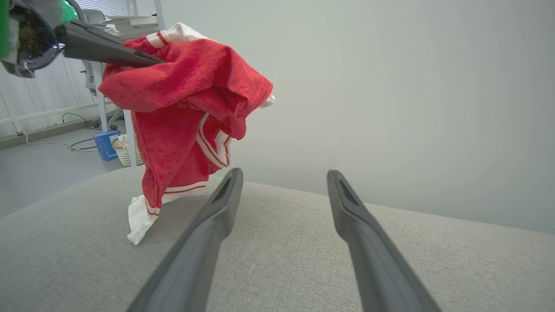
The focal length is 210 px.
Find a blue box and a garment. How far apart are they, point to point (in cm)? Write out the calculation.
Blue box: pixel (106, 145), depth ≈ 152.1 cm
Garment: pixel (182, 117), depth ≈ 24.1 cm
Gap in the image plane ≈ 113.5 cm
Depth gap = 152.1 - 24.1 = 128.0 cm
Straight-line distance = √(gap in the image plane² + depth gap²) = √(113.5² + 128.0²) = 171.1 cm
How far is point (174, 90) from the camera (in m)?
0.20
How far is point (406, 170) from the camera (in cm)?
52.1
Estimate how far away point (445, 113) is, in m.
0.44
